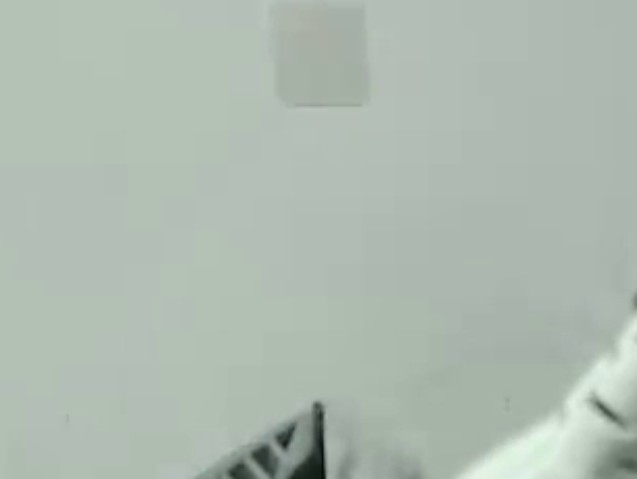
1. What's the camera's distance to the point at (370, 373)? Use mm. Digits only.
568
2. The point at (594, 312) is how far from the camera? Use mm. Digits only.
619
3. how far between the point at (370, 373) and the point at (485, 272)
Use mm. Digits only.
99
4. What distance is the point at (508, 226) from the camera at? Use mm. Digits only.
597
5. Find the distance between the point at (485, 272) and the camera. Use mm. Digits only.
593
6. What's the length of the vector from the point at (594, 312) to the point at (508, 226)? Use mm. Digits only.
88
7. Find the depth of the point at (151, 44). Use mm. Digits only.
525
